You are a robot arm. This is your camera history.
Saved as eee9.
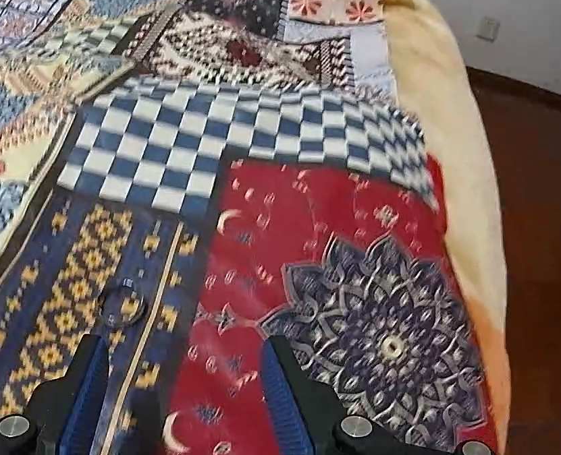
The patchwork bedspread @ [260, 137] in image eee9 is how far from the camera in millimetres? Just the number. 257
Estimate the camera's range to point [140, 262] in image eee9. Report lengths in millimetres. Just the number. 189
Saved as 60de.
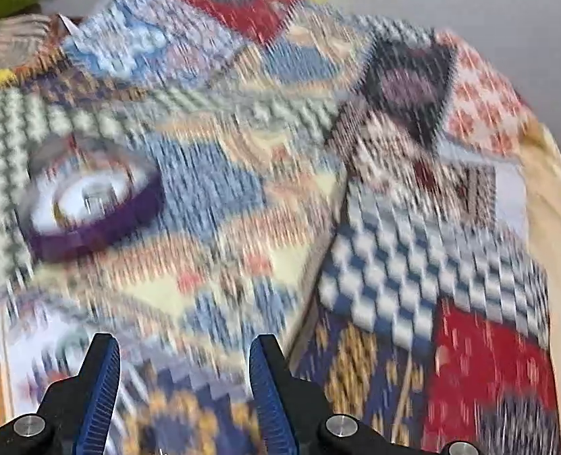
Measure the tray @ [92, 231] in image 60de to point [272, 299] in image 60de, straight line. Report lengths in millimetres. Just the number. 115
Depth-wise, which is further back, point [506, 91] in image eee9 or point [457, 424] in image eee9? point [506, 91] in image eee9
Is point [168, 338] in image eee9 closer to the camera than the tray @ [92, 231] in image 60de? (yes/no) Yes
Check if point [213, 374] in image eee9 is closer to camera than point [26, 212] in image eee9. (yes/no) Yes
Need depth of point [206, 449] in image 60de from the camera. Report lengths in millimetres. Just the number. 161
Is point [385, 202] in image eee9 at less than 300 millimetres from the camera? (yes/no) Yes
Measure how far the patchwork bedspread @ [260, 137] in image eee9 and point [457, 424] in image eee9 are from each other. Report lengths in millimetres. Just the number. 195
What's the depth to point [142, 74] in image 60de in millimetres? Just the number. 481
